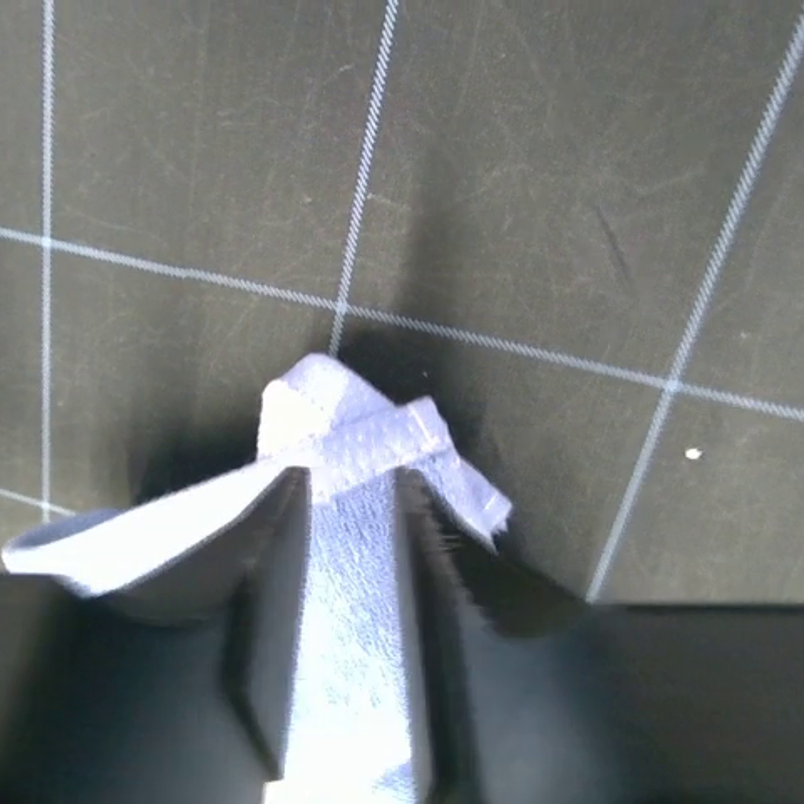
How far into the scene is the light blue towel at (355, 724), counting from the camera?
The light blue towel lies at roughly 7.0 inches from the camera.

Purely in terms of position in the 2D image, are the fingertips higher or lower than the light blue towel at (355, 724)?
In the 2D image, the fingertips appear higher than the light blue towel at (355, 724).

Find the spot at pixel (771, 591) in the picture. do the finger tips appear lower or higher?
In the picture, the finger tips appear higher than the spot at pixel (771, 591).

